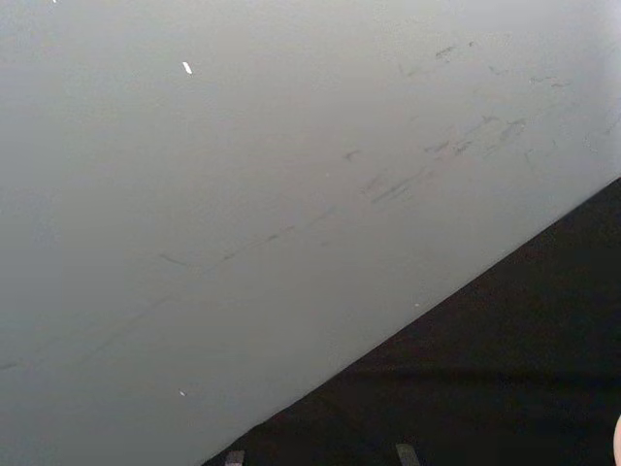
Looking at this photo, what's the depth of the point at [283, 271] (inches)? Tell me briefly. 16.0 inches from the camera.
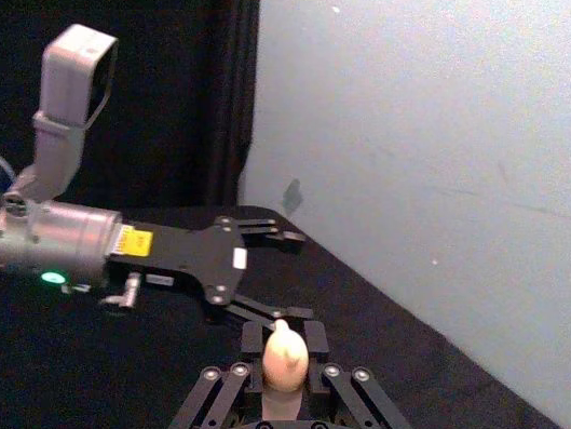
Looking at this photo, what's the depth of the point at [90, 15] (inches)? Tell me briefly. 28.4 inches from the camera.
